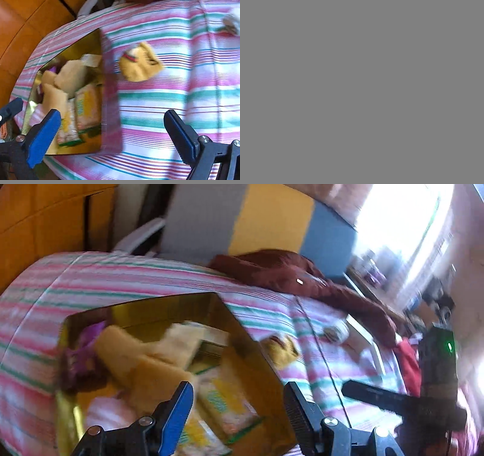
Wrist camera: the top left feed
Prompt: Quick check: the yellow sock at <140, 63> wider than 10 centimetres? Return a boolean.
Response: False

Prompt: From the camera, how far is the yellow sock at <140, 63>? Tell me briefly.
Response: 20.5 centimetres.

